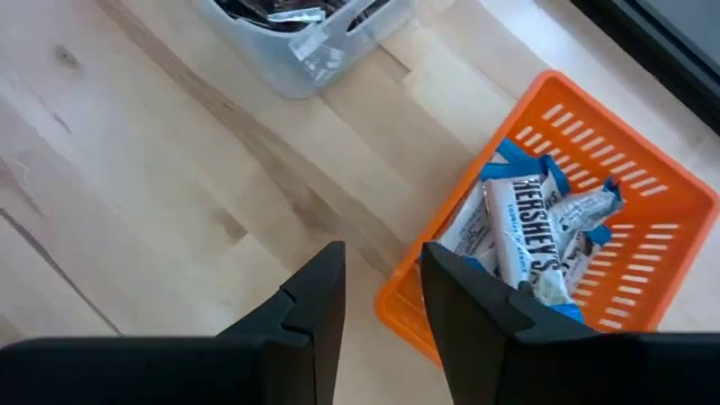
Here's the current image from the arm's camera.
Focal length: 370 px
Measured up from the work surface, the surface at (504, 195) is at 3 centimeters.
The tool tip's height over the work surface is 11 centimeters.
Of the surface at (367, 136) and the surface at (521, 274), the surface at (521, 274) is higher.
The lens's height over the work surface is 22 centimeters.
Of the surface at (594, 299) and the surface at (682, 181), the surface at (682, 181) is higher.
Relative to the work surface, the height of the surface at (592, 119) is 5 centimeters.
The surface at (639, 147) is 5 centimeters above the work surface.
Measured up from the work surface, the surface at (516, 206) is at 4 centimeters.
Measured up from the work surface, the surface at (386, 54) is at 0 centimeters.
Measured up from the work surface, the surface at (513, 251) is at 4 centimeters.
